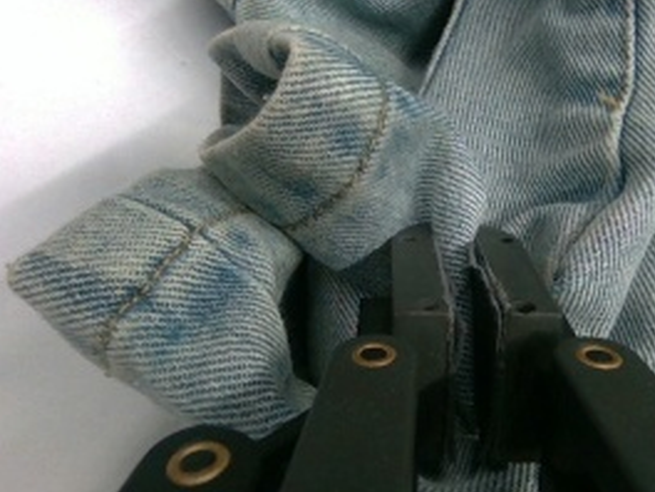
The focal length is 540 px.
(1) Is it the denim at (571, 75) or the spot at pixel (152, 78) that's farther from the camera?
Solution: The spot at pixel (152, 78)
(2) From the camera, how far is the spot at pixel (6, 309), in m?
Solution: 0.134 m
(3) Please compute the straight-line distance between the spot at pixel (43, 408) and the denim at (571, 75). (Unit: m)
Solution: 0.144 m
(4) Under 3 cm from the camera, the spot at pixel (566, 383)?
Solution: Nope
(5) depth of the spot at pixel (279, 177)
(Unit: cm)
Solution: 9.5 cm
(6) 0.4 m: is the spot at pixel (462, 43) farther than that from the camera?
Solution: Nope
